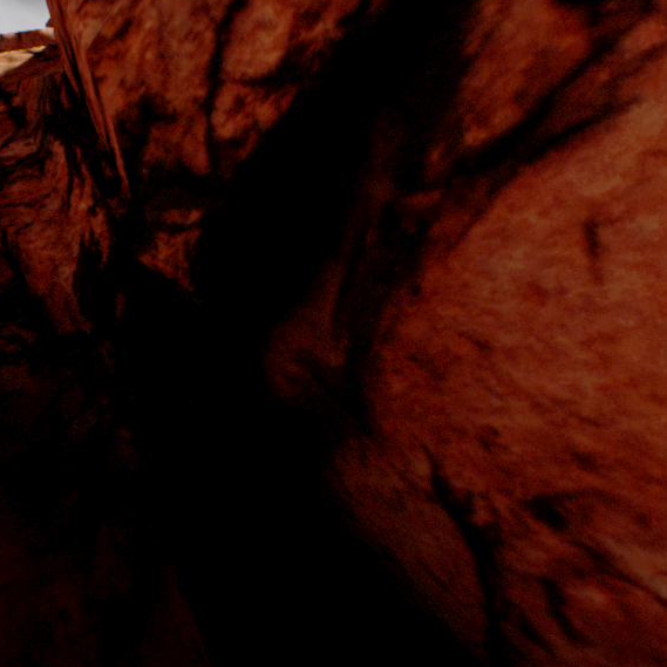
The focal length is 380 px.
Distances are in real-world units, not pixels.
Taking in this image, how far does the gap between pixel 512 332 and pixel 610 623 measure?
107 inches

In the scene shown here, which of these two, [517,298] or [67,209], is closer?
[517,298]

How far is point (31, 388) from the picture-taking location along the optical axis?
5809 mm

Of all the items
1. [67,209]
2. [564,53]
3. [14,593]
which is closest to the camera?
[564,53]

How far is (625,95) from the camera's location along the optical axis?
9.03 ft

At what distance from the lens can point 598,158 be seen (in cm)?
292

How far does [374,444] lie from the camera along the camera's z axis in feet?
16.9

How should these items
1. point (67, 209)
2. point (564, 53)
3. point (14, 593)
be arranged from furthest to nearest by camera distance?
point (67, 209)
point (14, 593)
point (564, 53)

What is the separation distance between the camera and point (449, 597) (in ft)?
15.7

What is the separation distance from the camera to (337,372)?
17.7 feet

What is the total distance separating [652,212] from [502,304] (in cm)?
125

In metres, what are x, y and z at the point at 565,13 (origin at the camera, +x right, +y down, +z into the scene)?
(1.80, -2.48, 2.89)

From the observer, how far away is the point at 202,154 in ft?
13.8

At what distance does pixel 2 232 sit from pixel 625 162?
8.32 meters

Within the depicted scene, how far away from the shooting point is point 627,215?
113 inches

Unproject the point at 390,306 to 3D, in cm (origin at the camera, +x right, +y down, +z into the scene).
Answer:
(67, -32, 444)

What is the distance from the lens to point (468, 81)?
343 centimetres

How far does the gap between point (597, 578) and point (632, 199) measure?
3260 millimetres

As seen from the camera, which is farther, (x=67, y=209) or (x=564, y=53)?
(x=67, y=209)

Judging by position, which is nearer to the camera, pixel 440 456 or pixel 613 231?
pixel 613 231

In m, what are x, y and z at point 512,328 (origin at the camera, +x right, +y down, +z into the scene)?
(1.68, -0.05, 3.58)

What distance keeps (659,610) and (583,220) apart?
3.26 meters

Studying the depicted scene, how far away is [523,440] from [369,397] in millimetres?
1859
